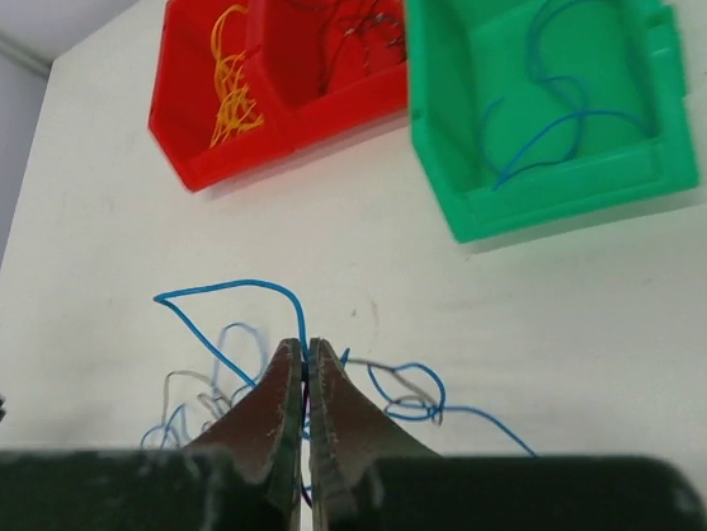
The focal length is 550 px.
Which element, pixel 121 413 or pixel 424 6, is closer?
pixel 424 6

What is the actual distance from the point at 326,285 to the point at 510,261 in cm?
13.3

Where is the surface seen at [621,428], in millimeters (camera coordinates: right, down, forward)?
(131, 80, 276)

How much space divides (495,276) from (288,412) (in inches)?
10.38

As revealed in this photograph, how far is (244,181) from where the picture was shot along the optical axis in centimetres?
48.7

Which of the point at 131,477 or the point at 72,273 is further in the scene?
the point at 72,273

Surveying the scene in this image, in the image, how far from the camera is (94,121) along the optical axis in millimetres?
692

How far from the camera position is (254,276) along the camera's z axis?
0.44 m

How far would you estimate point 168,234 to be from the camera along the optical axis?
0.53 m

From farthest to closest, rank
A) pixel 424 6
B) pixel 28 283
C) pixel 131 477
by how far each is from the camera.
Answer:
pixel 28 283, pixel 424 6, pixel 131 477

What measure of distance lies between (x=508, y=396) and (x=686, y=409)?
0.08 m

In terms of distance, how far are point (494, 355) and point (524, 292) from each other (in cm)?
4.0

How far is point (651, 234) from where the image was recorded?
0.976 feet

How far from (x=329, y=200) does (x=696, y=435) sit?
0.901 ft

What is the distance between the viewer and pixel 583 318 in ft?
0.99

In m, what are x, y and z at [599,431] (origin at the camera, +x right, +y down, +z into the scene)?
(0.123, 0.083, 0.281)

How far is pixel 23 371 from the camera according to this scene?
60.2 cm

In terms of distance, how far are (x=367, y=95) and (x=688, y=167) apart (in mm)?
202

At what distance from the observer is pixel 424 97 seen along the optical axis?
303 mm

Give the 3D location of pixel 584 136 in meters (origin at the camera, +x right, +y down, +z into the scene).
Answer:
(0.133, -0.075, 0.329)

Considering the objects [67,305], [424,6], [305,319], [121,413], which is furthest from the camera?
[67,305]

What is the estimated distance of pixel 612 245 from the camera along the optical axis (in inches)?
12.05

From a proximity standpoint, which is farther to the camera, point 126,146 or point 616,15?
point 126,146
